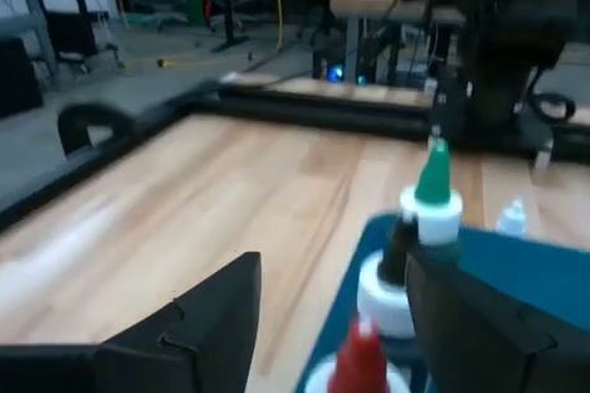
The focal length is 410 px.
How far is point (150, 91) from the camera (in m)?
3.16
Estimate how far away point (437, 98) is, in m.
0.50
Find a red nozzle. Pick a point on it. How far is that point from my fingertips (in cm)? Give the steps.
Where the fingertips would meet: pixel (337, 271), depth ≈ 11.0 cm
Red nozzle: pixel (356, 386), depth ≈ 9.1 cm
Ahead = object depth - fingertip depth = 9.1 - 11.0 = -1.9 cm
Right of the fingertips ≈ 0.3 cm
Down from the fingertips ≈ 2.3 cm
Straight-line distance = sqrt(ahead^2 + right^2 + down^2) = sqrt((-1.9)^2 + 0.3^2 + 2.3^2) = 3.0 cm
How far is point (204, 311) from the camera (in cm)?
7.1
